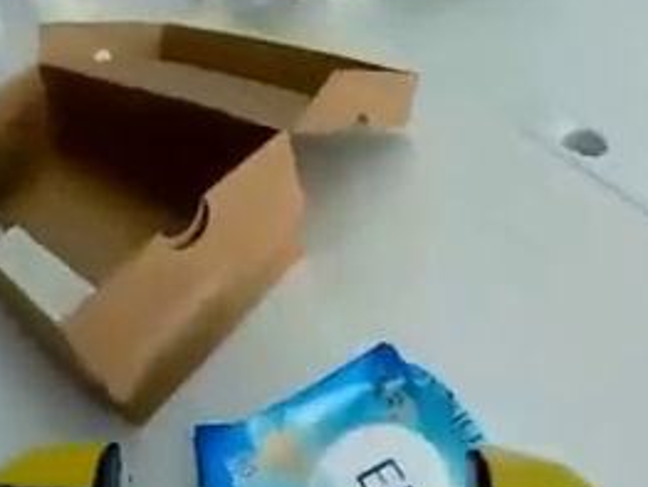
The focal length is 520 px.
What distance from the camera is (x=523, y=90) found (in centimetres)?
45.1

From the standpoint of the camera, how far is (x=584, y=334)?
0.874 feet

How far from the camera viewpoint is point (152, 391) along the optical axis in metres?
0.250

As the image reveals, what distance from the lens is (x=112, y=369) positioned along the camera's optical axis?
0.219 m

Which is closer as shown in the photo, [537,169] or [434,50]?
[537,169]

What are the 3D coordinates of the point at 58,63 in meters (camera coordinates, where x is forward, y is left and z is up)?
(0.396, 0.234, 0.158)

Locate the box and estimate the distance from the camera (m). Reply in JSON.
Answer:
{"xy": [129, 203], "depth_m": 0.377}

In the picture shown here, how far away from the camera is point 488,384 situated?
0.834ft

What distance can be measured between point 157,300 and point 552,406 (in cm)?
20.2

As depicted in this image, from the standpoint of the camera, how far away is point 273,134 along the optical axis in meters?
0.277

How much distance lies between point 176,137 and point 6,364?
19.2cm

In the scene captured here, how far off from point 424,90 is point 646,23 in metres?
0.390

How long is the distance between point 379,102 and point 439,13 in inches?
13.32

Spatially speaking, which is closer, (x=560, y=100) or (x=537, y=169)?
(x=537, y=169)

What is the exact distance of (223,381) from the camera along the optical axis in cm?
27.1

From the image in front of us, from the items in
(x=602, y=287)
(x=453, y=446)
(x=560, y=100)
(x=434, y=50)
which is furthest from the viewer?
(x=434, y=50)

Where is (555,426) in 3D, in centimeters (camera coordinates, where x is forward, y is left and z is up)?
(23.2, -11.6, -9.3)

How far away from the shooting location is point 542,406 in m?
0.240
